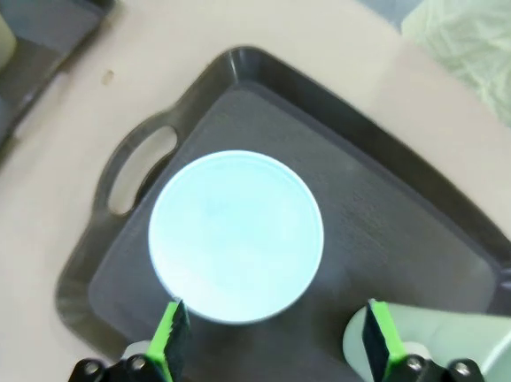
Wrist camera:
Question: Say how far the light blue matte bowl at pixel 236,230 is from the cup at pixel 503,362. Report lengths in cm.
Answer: around 19.1 centimeters

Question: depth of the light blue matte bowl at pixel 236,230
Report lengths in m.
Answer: around 0.208 meters

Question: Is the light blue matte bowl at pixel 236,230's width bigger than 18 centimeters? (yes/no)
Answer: no

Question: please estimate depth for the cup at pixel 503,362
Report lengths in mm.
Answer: around 142 millimeters

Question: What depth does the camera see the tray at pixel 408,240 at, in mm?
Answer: around 275 millimeters

